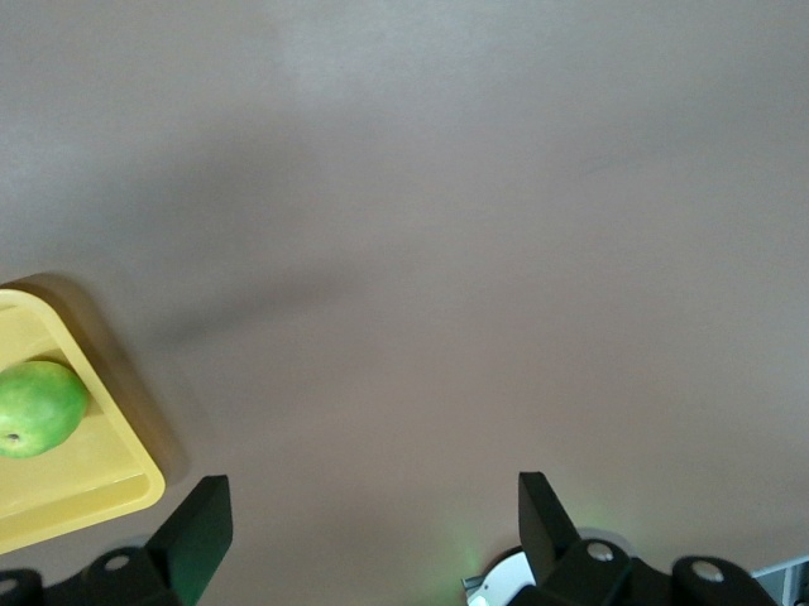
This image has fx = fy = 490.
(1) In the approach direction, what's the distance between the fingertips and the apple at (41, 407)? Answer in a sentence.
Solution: The forward offset of the apple at (41, 407) from the gripper's fingertips along the gripper's pointing direction is 0.249 m.
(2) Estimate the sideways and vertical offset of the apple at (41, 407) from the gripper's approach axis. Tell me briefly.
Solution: It's 0.301 m to the left and 0.057 m down.
